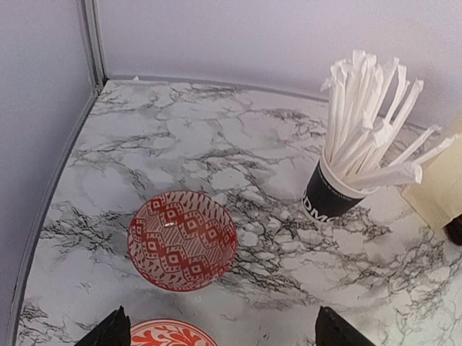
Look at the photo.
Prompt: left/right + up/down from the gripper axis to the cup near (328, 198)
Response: It's 5.3 in to the right and 1.9 in down.

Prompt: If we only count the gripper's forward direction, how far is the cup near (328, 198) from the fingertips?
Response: Approximately 8.3 in.

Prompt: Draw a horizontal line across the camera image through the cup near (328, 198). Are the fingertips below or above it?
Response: The fingertips appear below the cup near (328, 198) in the camera image.

